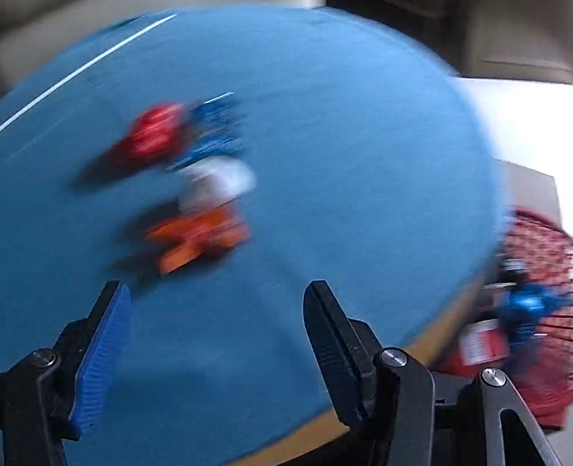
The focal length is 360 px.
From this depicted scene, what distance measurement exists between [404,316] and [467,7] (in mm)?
1800

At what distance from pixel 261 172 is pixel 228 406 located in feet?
0.746

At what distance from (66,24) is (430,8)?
5.917 feet

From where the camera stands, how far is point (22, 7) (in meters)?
0.497

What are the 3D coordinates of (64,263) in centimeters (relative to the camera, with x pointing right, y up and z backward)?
(-21.3, -3.5, -30.4)

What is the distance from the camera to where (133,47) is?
23.90 inches

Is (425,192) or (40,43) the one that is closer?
(425,192)

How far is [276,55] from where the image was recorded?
52.6 centimetres

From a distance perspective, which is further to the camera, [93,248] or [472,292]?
[93,248]

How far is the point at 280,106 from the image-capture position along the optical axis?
43.6cm

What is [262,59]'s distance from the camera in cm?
52.0

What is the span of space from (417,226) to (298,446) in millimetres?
209

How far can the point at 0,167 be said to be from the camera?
40.2 cm

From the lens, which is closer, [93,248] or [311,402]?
[311,402]

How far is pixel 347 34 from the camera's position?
22.33 inches

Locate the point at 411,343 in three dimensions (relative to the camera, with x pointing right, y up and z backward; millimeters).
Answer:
(97, -84, -254)

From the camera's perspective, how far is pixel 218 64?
0.522 m
